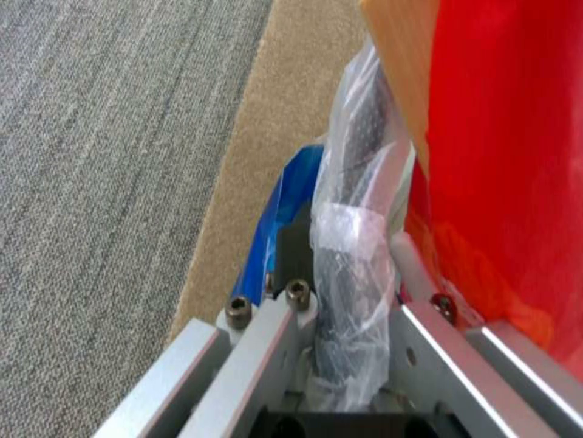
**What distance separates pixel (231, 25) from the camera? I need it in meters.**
Around 0.498m

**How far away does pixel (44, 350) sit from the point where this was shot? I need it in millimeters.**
Around 326mm

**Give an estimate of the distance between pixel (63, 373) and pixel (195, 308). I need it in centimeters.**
Around 14.8cm

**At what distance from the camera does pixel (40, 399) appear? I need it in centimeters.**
Around 31.4cm

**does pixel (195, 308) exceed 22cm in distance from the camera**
Yes

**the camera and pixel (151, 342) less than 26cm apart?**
No

